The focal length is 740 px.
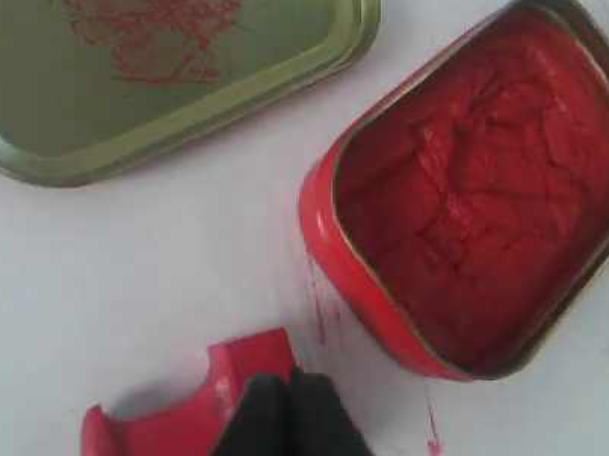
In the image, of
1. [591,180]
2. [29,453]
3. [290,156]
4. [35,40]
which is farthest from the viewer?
[591,180]

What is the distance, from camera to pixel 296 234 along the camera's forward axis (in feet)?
0.699

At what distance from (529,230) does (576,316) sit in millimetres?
38

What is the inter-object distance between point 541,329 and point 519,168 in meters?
0.054

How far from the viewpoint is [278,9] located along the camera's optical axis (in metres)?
0.225

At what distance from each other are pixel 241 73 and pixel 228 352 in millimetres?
84

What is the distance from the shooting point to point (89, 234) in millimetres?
187

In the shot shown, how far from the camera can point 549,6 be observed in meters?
0.256

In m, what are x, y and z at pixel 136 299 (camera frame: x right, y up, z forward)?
(-0.043, -0.018, 0.188)

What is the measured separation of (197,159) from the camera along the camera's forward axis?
0.673 feet

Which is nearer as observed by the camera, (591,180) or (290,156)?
(290,156)

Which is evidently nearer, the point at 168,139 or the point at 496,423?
the point at 168,139

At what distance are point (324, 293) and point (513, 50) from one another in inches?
4.23

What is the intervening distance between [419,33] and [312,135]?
0.192 ft

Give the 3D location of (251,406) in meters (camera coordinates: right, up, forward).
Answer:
(-0.007, -0.025, 0.102)

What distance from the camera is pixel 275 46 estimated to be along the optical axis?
22.2 cm

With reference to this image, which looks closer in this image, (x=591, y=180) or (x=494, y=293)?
(x=494, y=293)

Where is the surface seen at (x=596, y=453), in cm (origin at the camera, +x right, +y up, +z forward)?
(9.2, -7.2, 24.2)

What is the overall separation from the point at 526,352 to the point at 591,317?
54mm

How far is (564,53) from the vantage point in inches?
10.24

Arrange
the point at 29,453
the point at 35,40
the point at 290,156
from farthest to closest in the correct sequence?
the point at 290,156, the point at 35,40, the point at 29,453

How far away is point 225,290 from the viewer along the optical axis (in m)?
0.199

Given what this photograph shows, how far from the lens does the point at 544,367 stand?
241 millimetres
